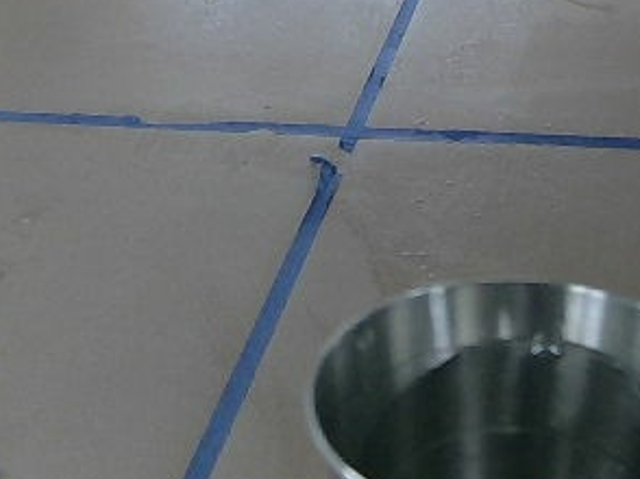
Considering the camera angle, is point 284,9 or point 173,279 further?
point 284,9

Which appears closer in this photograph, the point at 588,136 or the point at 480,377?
the point at 480,377

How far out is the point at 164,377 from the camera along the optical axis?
0.443 metres

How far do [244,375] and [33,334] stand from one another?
10.6 cm

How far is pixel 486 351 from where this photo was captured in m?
0.143

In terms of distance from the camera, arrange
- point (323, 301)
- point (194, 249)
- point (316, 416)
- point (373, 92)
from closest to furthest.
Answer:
point (316, 416) → point (323, 301) → point (194, 249) → point (373, 92)

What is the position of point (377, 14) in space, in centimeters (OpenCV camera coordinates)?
(3.8, -15.2, 67.3)

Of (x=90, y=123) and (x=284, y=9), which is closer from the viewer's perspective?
(x=90, y=123)

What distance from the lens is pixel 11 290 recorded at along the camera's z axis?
50.4cm

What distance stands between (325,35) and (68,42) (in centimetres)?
17.7

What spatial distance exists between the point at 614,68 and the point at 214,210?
247 mm

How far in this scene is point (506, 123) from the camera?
0.551 m

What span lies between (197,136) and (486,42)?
0.188 meters

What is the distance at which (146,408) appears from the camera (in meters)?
0.432

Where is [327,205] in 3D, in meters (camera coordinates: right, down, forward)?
(0.004, -0.017, 0.518)

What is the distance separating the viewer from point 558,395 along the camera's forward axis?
143 mm

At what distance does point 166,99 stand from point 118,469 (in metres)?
0.278

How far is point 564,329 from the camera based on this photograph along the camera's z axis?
5.56 inches

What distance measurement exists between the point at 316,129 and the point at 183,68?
0.406 ft

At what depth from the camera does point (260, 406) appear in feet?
1.386

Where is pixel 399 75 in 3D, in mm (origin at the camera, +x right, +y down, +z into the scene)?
(48, -99, 607)

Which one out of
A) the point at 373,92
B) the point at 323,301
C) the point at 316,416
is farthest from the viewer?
the point at 373,92

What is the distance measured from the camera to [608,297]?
0.452ft
